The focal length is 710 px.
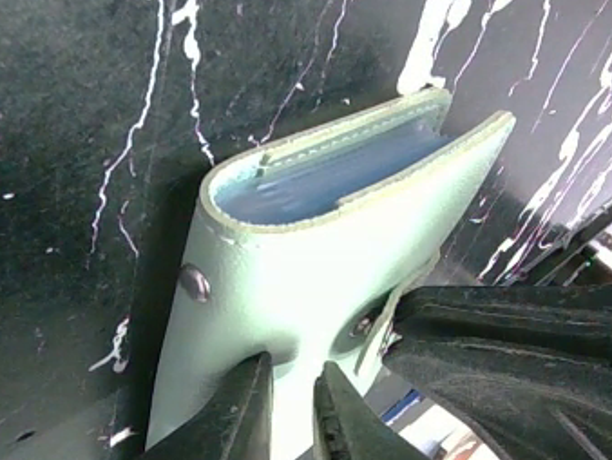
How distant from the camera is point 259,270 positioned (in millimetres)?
113

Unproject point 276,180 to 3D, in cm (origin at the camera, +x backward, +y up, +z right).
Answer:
(-12.3, 0.8, -0.5)

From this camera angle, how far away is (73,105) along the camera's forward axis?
0.085 metres

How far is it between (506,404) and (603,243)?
373mm

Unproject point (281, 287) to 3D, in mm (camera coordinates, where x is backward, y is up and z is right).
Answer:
(-120, -10, -4)

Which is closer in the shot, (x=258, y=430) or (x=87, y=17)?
(x=87, y=17)

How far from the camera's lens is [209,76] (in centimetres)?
10.0

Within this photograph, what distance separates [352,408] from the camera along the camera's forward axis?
107mm

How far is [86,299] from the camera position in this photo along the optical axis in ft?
0.364

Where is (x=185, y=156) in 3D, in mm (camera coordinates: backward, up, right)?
(-107, 11, -18)

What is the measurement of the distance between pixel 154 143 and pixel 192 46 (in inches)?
0.58

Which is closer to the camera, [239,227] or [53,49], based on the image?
[53,49]

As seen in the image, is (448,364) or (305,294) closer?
(305,294)

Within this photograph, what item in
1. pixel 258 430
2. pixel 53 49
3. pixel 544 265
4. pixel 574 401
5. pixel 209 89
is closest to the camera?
pixel 53 49

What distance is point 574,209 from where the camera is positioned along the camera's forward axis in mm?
393

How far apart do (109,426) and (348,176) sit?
0.235ft

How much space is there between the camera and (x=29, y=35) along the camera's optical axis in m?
0.074

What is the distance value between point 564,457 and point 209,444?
0.108m

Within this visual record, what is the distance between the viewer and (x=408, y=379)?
6.54 inches

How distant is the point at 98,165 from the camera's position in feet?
0.310

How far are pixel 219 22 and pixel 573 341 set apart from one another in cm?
11.3

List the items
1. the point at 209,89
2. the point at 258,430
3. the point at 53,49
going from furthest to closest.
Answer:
the point at 258,430
the point at 209,89
the point at 53,49
